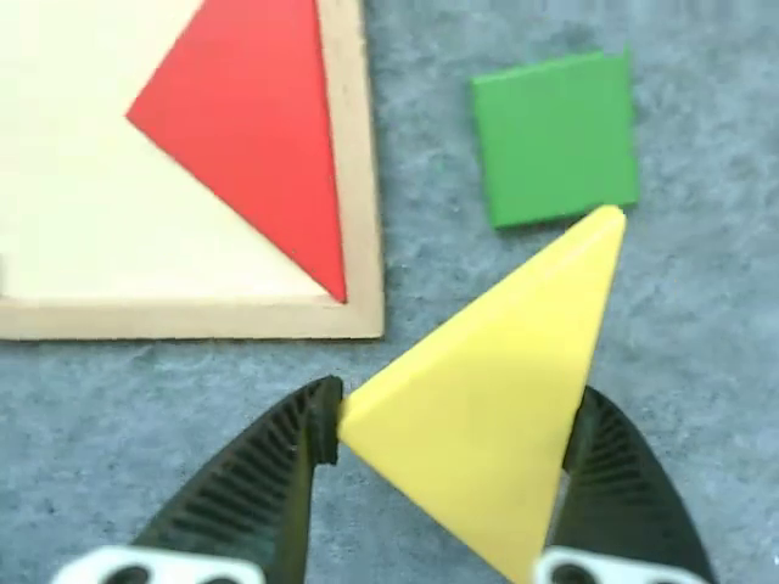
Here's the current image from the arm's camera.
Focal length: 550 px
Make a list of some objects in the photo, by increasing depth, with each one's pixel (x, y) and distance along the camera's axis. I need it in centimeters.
- green square block: [556, 139], 12.4 cm
- red triangle block: [240, 101], 12.7 cm
- wooden puzzle tray: [175, 168], 14.1 cm

